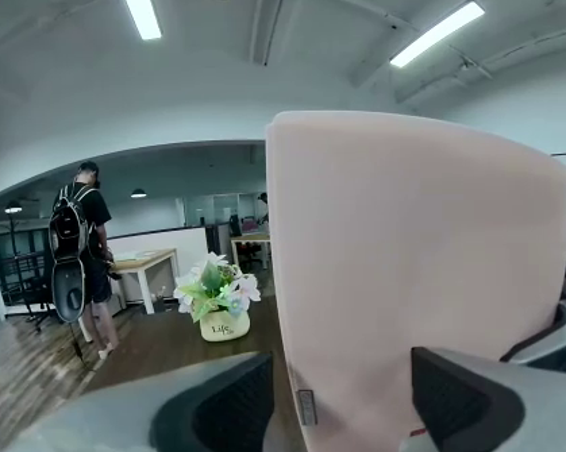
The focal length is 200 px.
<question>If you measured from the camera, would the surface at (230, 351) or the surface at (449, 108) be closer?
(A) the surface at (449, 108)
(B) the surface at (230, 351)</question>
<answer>B</answer>
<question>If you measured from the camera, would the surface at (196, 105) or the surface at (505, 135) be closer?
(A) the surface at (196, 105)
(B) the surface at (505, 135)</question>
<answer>B</answer>
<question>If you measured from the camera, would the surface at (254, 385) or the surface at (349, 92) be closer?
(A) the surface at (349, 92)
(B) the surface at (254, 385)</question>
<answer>B</answer>
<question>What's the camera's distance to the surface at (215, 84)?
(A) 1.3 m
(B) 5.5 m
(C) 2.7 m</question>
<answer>C</answer>
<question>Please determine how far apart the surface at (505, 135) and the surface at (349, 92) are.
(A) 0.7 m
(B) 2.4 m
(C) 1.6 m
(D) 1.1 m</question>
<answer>B</answer>
